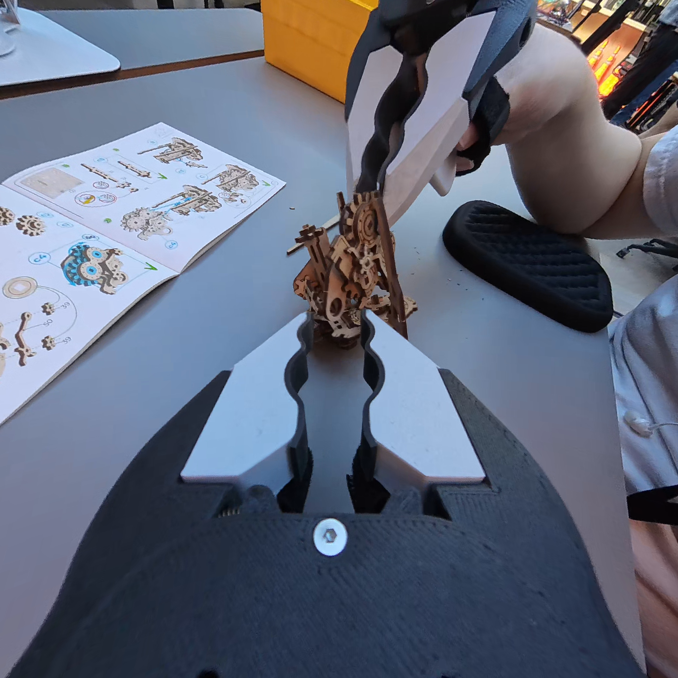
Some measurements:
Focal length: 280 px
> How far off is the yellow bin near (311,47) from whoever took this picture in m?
0.401 m.
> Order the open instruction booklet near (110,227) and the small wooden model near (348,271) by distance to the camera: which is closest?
The small wooden model.
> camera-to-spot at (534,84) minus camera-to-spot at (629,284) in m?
-1.737 m.
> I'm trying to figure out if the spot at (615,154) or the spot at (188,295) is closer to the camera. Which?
The spot at (188,295).
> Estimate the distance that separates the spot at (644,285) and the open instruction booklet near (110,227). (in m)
2.864 m.
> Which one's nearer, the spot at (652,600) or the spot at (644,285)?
The spot at (652,600).
